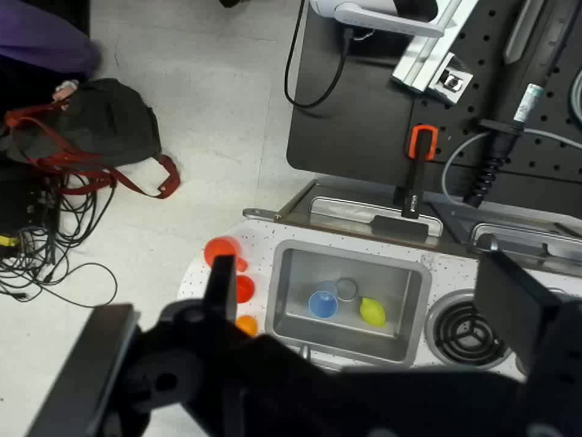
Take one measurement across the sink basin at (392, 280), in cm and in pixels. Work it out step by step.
Real span ≈ 25.9 cm
Edges: (270, 290), (424, 318)
Apparent span = sqrt((424 - 270)^2 + (318 - 290)^2) = 157 px
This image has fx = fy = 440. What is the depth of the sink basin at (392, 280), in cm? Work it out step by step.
Depth = focal length * real span / apparent span = 440 * 25.9 / 157 = 72.6 cm
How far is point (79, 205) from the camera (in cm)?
146.0
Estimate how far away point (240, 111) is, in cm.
129.0
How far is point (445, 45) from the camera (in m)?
0.467
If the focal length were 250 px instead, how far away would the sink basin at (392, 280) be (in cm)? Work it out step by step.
Depth = focal length * real span / apparent span = 250 * 25.9 / 157 = 41.2 cm
